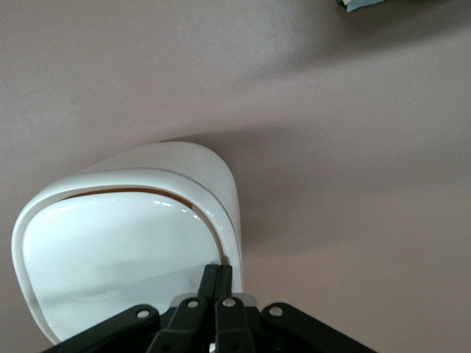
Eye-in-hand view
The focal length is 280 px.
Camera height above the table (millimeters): 274
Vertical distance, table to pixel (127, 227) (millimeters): 138
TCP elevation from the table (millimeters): 142
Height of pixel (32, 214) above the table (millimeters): 135
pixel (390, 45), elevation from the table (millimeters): 0
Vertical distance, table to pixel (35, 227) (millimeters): 138
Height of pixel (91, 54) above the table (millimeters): 0
